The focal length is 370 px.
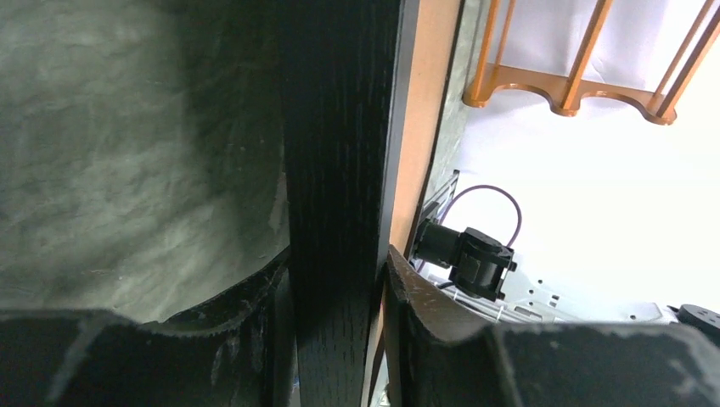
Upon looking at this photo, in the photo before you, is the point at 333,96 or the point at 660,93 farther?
the point at 660,93

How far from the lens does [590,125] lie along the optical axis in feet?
2.253

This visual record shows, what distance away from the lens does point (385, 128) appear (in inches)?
3.51

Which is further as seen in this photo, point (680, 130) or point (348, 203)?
point (680, 130)

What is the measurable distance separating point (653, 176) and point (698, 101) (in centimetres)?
13.8

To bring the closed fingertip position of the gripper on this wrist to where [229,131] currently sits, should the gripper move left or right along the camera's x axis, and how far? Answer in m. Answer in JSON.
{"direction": "left", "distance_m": 0.052}

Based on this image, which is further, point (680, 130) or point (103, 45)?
point (680, 130)

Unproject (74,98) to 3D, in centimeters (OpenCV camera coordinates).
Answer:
(-8.3, -3.1, 10.6)

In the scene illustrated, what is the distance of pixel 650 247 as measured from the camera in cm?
70.2

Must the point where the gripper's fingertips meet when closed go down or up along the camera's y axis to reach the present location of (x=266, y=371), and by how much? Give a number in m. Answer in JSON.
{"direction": "down", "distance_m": 0.021}

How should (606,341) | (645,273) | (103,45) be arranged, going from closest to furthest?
(606,341)
(103,45)
(645,273)

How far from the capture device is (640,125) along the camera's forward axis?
25.66 inches

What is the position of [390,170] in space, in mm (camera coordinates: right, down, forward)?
(8, -10, 98)

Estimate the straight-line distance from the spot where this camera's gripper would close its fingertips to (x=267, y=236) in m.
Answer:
0.085

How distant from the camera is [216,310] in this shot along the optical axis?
0.257 ft

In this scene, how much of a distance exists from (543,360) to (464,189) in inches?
33.14

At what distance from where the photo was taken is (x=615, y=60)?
635 millimetres

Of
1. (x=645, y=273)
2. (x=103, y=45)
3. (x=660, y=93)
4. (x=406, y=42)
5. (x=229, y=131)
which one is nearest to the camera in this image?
(x=406, y=42)

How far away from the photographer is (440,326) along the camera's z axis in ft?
0.227

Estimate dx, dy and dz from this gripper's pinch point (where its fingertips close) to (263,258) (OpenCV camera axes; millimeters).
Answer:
(-52, 14, 74)

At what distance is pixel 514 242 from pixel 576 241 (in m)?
0.122

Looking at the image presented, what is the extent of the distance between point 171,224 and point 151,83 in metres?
0.057

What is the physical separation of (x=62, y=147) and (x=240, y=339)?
88 mm

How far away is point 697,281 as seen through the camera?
68.5 centimetres

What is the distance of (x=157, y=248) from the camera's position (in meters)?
0.150

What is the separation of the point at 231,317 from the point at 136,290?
9.8cm

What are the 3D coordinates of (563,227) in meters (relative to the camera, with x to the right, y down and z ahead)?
(0.429, 0.046, 0.764)
